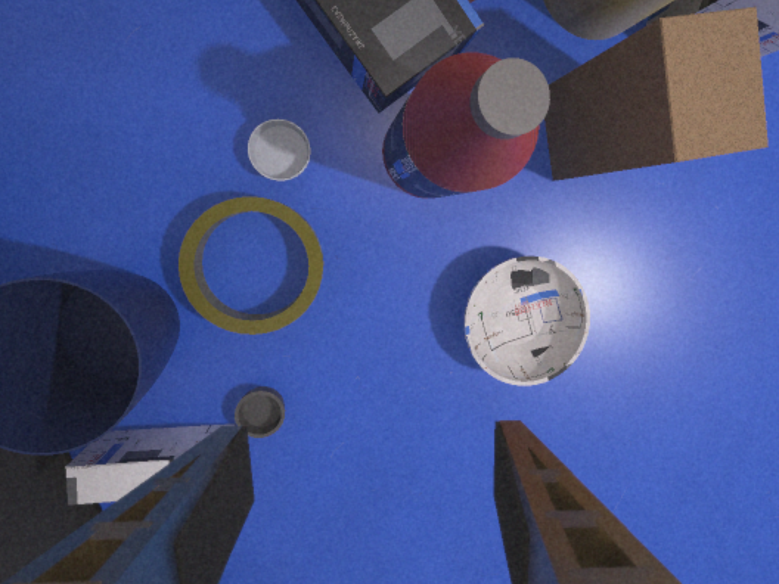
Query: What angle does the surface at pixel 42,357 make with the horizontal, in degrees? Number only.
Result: 83
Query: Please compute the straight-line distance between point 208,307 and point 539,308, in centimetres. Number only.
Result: 24.8
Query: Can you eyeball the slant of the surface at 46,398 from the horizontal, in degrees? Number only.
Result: 85
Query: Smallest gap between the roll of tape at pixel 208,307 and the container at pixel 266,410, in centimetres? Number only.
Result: 4.3
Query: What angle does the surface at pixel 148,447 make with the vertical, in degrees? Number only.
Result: 0
